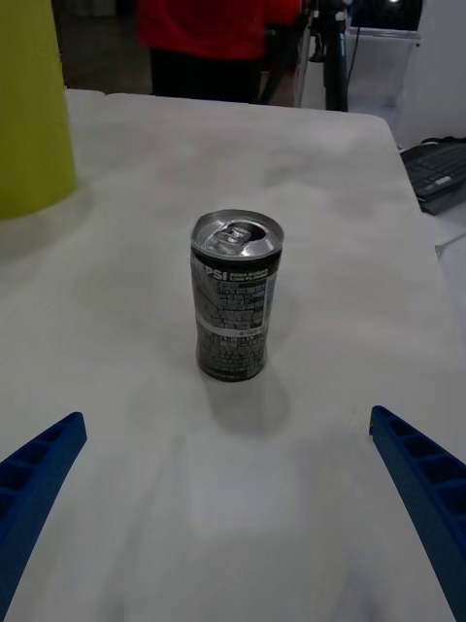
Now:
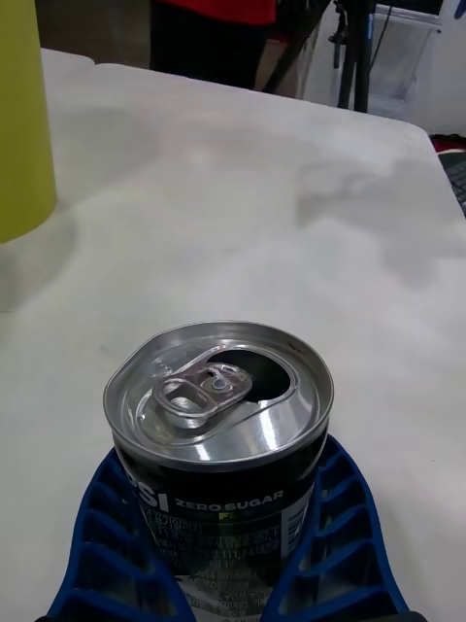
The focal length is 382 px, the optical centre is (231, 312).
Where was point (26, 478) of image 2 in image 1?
[62, 326]
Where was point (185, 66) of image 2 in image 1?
[184, 95]
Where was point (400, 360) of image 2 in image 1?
[333, 262]
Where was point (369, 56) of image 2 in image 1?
[345, 71]
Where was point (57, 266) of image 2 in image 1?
[79, 221]
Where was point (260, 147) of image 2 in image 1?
[238, 140]
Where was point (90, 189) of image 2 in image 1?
[102, 175]
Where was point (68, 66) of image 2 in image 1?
[84, 98]
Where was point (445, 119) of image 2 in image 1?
[436, 123]
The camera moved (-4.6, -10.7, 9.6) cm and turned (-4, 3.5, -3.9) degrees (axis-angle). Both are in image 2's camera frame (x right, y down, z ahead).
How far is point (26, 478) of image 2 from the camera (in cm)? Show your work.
Same point in image 1: (62, 326)
Lens distortion: small
Corrected for the turn = (62, 326) rotated by (4, -3.5, 3.9) degrees = (33, 287)
Shift in y = 287 - 478 = -191 px
Pixels from centre = 287 - 312 = -25 px
Depth = (focal length * move down - pixels from centre * move ahead) / shift = (382 * (-10.7) - (-25) * 9.6) / (-191) = (-4087.4 - (-240)) / (-191) = -3847.4 / (-191) = 20.1 cm
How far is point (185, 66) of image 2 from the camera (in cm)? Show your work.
Same point in image 1: (184, 95)
Lens distortion: small
Corrected for the turn = (184, 95) rotated by (4, -3.5, 3.9) degrees = (174, 52)
Shift in y = 52 - 66 = -14 px
Pixels from centre = 52 - 312 = -260 px
Depth = (focal length * move down - pixels from centre * move ahead) / shift = (382 * (-10.7) - (-260) * 9.6) / (-14) = (-4087.4 - (-2496)) / (-14) = -1591.4 / (-14) = 113.7 cm
